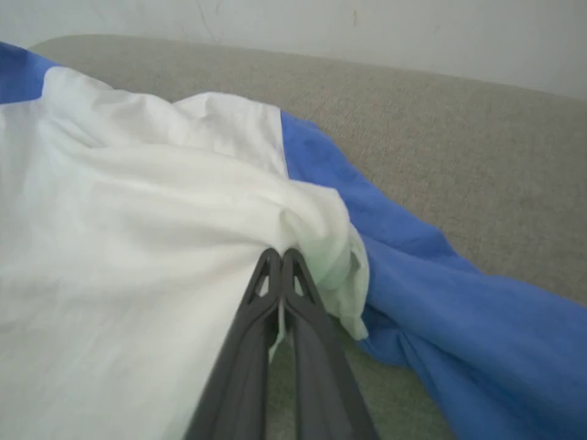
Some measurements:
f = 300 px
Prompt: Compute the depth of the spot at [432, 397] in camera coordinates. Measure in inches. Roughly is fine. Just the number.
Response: 5

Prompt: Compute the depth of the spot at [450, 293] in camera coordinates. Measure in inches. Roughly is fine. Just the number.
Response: 5

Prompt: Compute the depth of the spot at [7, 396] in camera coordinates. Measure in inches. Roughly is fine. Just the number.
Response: 5

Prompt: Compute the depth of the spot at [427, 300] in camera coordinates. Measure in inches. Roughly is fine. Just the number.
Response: 5

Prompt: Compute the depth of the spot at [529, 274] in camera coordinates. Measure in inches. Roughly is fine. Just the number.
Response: 6

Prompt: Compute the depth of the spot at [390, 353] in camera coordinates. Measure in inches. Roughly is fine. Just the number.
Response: 5

